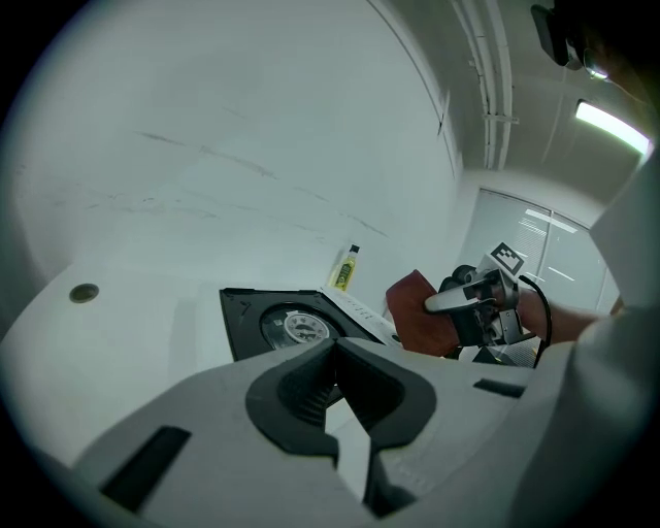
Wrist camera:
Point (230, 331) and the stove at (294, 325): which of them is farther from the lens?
the stove at (294, 325)
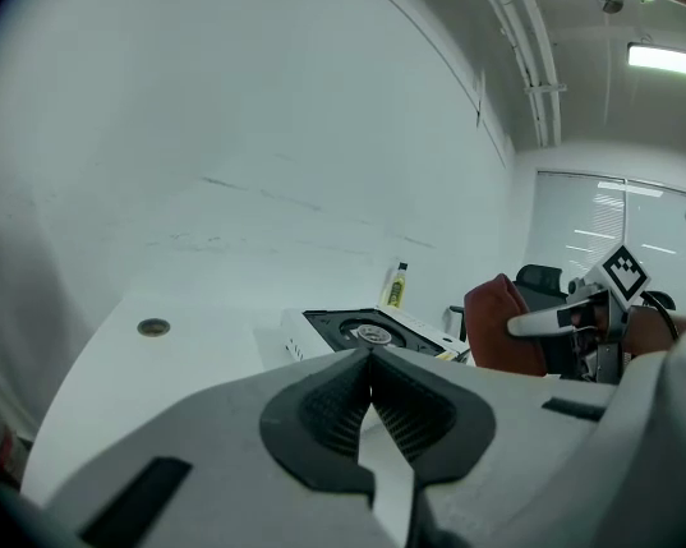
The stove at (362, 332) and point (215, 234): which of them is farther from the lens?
point (215, 234)
